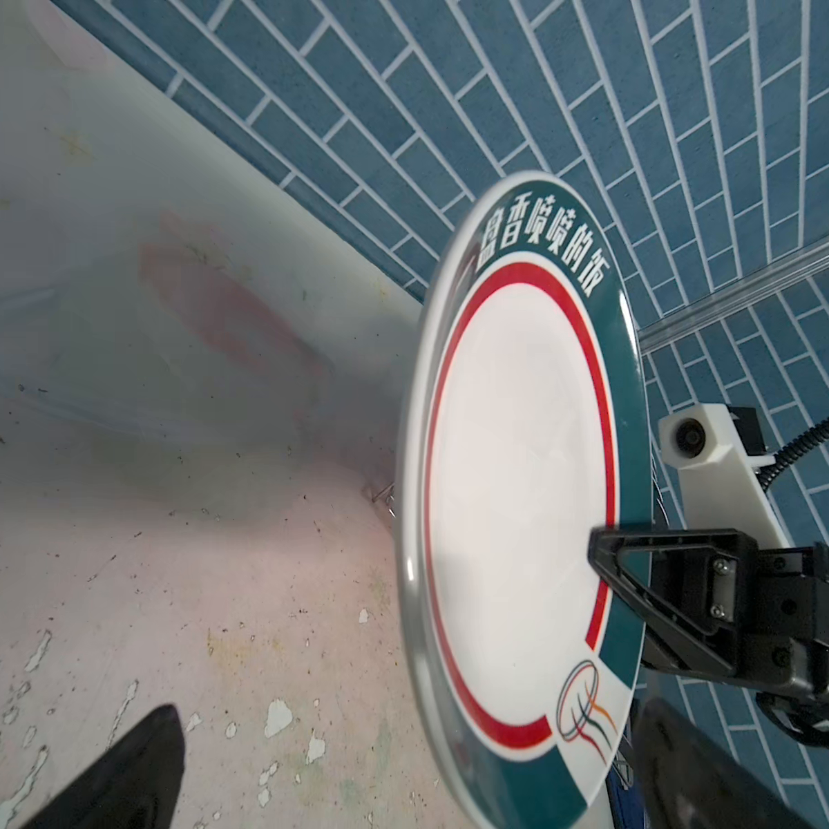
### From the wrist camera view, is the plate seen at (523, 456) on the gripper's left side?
nope

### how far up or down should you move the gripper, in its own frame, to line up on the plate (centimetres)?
up 1.0 centimeters

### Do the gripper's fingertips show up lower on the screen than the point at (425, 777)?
nope

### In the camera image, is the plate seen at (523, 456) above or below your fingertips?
above

